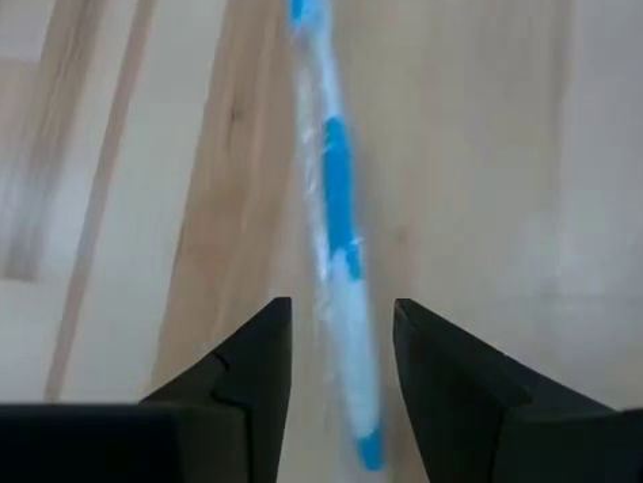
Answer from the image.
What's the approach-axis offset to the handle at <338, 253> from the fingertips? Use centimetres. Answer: The handle at <338, 253>: 4.3 centimetres.
